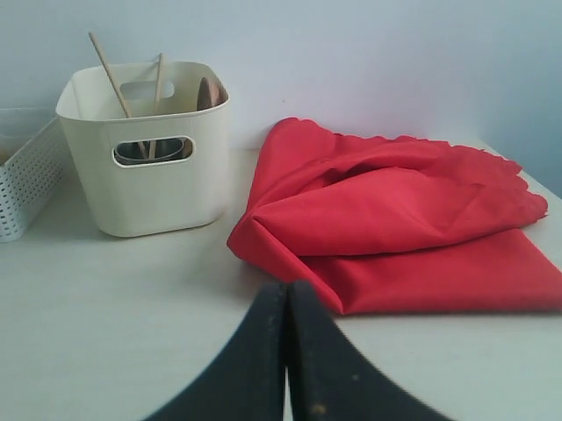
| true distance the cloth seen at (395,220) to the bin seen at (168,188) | 242 mm. |
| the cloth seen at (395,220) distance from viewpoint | 440 mm. |
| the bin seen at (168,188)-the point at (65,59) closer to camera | The bin seen at (168,188). |
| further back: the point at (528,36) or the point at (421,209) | The point at (528,36). |
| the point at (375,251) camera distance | 437 mm. |
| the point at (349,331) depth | 374 mm. |
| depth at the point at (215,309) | 395 mm. |
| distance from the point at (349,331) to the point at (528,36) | 556 mm. |
